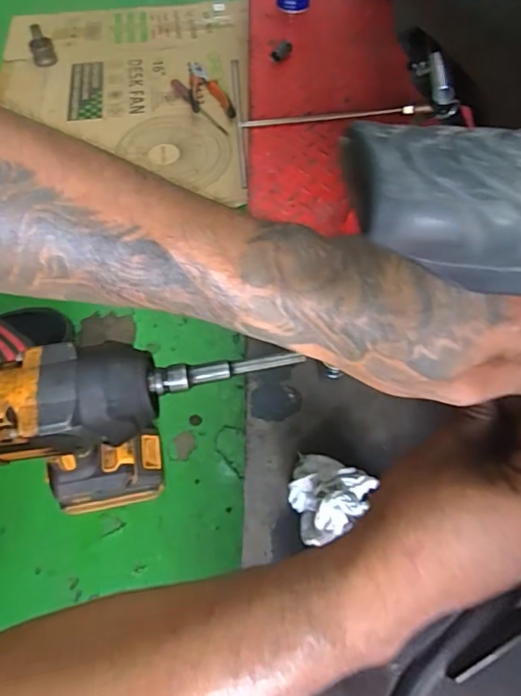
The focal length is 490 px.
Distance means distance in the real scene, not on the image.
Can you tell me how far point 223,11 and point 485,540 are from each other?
1210 millimetres

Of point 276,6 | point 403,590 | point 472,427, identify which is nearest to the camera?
point 403,590

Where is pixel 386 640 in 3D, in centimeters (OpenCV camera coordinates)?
(5.5, 12.5, 26.7)

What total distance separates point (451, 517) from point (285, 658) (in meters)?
0.096

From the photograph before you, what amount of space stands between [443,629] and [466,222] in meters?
0.361

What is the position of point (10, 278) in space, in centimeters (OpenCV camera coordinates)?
(-12.0, -3.7, 22.3)

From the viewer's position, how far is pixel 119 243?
0.683ft

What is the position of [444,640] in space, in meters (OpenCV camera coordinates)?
(0.113, 0.171, 0.369)

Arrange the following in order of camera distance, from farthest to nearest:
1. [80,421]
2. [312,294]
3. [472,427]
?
[80,421]
[472,427]
[312,294]

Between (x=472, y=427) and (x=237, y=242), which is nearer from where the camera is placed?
(x=237, y=242)

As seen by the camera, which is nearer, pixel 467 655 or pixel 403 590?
pixel 403 590

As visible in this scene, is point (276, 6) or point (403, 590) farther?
point (276, 6)

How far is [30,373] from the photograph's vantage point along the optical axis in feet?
1.193

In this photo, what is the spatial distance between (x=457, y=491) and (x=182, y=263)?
171mm

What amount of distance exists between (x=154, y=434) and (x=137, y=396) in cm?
20.7

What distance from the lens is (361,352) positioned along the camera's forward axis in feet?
0.700

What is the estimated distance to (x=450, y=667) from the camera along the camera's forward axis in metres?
0.361

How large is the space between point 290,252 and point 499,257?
0.137 m

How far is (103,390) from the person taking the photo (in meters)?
0.364

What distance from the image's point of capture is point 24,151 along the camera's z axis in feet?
0.649

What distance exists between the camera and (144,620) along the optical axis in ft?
0.841

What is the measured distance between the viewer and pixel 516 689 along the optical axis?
418mm

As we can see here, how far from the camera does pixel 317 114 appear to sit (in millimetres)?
672
